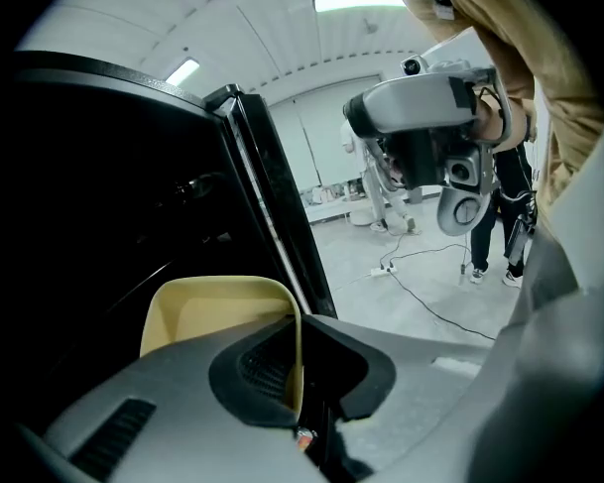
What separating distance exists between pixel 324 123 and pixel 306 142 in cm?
54.3

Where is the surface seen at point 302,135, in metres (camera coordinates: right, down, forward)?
(0.023, -2.191, 2.710)

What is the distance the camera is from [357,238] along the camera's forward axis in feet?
7.168

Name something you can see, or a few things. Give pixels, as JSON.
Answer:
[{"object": "container", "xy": [215, 316]}]

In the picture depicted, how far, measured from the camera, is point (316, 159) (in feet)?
9.540

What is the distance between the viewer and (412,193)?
2658 millimetres

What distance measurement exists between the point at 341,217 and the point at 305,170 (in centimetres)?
128.4

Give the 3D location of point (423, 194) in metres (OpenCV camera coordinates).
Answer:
(2.715, -1.029, 2.728)

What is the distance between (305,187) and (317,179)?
0.324 meters

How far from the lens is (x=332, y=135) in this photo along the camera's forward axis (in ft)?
8.749

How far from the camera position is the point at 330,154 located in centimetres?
283.7

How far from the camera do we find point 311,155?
2.882 m

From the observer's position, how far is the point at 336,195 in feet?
10.109

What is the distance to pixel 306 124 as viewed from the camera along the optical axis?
2.605 metres

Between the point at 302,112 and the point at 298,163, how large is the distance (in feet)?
3.533
